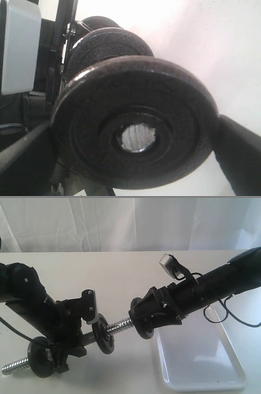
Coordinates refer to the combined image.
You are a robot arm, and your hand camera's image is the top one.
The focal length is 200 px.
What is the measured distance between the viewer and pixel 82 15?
22.42 inches

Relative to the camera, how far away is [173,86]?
88 mm

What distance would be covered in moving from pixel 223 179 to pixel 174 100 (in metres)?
0.163

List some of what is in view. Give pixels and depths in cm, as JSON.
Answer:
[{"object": "black plate", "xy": [163, 98], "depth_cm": 9.0}]

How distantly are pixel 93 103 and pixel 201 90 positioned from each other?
49mm

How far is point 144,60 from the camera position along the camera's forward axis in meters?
0.087

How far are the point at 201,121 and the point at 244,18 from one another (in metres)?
0.174

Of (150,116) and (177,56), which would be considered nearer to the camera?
(150,116)

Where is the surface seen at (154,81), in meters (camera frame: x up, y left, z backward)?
(0.003, -0.010, -0.087)

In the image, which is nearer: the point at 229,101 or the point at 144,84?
the point at 144,84

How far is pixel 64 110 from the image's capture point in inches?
3.58

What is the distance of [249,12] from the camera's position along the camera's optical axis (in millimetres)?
213

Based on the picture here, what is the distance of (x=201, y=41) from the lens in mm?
254

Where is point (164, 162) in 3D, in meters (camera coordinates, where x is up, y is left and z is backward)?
(-0.038, -0.018, -0.105)

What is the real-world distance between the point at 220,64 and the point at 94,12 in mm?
381

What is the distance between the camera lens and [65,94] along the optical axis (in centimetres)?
8.9

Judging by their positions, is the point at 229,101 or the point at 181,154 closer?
the point at 181,154

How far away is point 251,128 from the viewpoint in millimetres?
192
